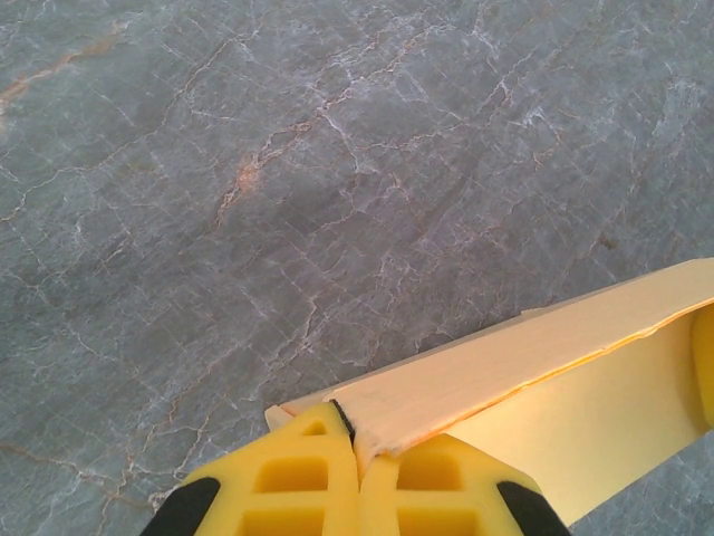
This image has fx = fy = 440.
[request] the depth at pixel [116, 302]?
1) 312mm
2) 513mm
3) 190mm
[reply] 3
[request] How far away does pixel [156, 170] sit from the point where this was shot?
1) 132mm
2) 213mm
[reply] 2
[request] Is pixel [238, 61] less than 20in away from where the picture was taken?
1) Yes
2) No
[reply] 1
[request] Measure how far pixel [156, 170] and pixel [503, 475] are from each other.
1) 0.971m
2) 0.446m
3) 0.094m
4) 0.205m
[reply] 4
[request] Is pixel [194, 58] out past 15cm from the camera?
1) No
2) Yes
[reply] 2
